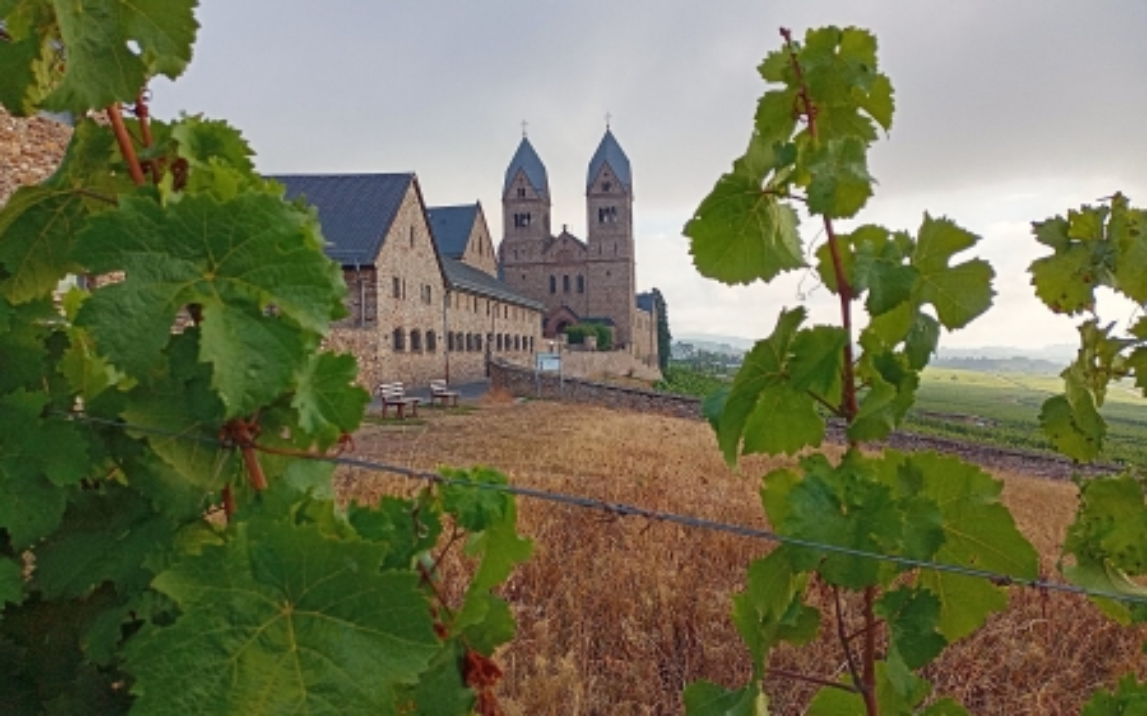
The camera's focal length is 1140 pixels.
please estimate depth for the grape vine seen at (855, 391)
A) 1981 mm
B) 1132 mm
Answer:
B
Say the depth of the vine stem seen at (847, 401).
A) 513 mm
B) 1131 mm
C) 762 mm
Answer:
B
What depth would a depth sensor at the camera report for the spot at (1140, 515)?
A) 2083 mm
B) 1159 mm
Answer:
B
